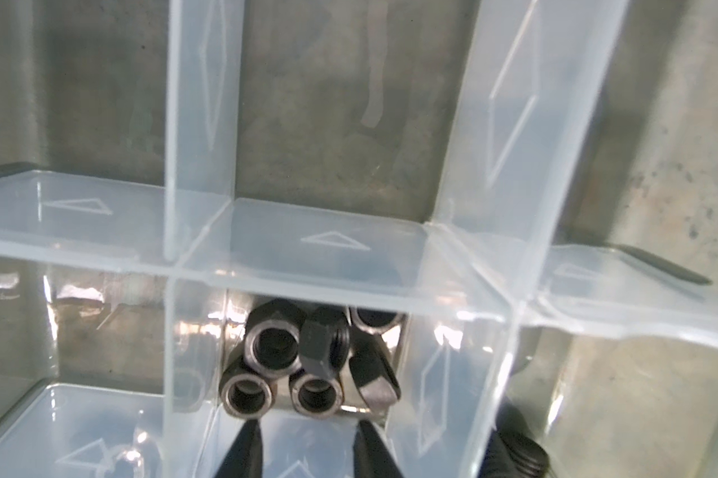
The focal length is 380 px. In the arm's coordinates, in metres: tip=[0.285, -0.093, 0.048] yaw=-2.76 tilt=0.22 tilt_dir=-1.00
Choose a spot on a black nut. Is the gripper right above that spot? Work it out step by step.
Black nut: pixel (324, 334)
Where the gripper would land: (307, 373)
Offset right in the picture: about 0.005 m
Offset up in the picture: about 0.012 m
Picture right, in the arm's axes = (cos(yaw), sin(yaw)) = (cos(-2.76), sin(-2.76)) = (-0.928, -0.372)
Picture up, in the arm's axes = (-sin(yaw), cos(yaw)) = (0.372, -0.928)
Move = offset right * picture right + offset up * picture up = 0.005 * (-0.928, -0.372) + 0.012 * (0.372, -0.928) = (0.000, -0.013) m
New position = tip + move = (0.285, -0.093) + (0.000, -0.013) = (0.285, -0.106) m
Distance to move = sqrt(0.000^2 + (-0.013)^2) = 0.013 m
Lined up (within 0.02 m)? 0.013 < 0.02, so yes
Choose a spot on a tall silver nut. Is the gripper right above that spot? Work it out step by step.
Tall silver nut: pixel (275, 320)
Where the gripper would land: (307, 373)
Offset right in the picture: about -0.010 m
Offset up in the picture: about 0.015 m
Picture right, in the arm's axes = (cos(yaw), sin(yaw)) = (cos(-2.76), sin(-2.76)) = (-0.928, -0.372)
Picture up, in the arm's axes = (-sin(yaw), cos(yaw)) = (0.372, -0.928)
Move = offset right * picture right + offset up * picture up = -0.010 * (-0.928, -0.372) + 0.015 * (0.372, -0.928) = (0.015, -0.010) m
New position = tip + move = (0.285, -0.093) + (0.015, -0.010) = (0.300, -0.103) m
Distance to move = sqrt(0.015^2 + (-0.010)^2) = 0.018 m
Lined up (within 0.02 m)? 0.018 < 0.02, so yes
